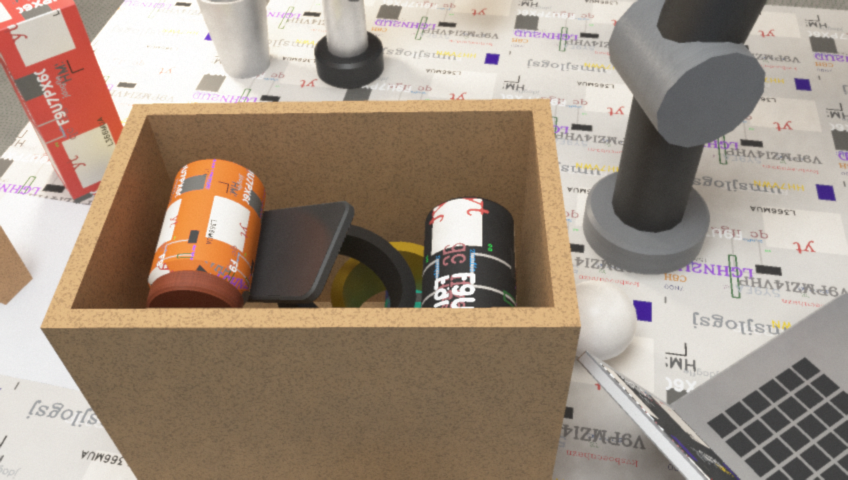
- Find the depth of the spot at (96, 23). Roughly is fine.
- 232 cm
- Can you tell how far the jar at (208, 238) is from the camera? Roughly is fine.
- 51 cm
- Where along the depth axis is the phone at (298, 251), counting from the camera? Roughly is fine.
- 53 cm
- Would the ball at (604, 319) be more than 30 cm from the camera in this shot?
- Yes
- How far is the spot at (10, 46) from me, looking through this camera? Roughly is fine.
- 70 cm
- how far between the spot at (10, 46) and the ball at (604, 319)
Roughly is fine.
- 55 cm
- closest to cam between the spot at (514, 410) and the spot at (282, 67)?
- The spot at (514, 410)
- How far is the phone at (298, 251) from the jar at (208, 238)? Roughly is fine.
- 6 cm
